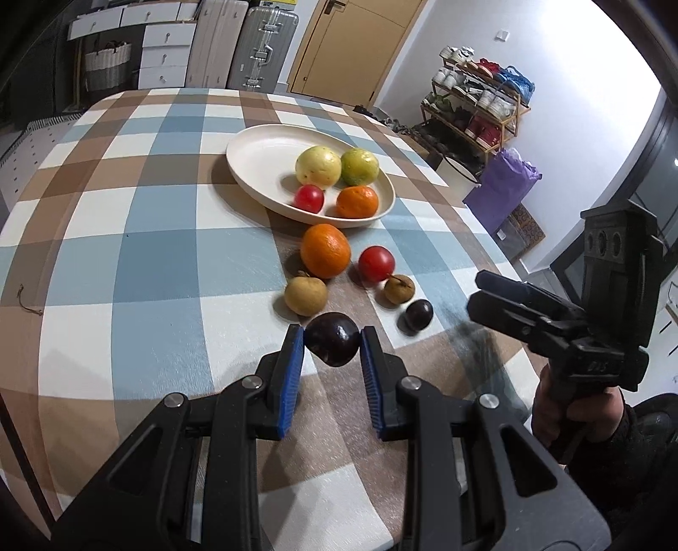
**If you counted objects on each side of the photo's vertical midline, which side's count, right or left, would include the purple bag near [504, 182]?
Options: right | left**
right

**Which direction, right or left, would you tug the purple bag near [504, 182] to get it nearer the middle of the image?
Options: left | right**
left

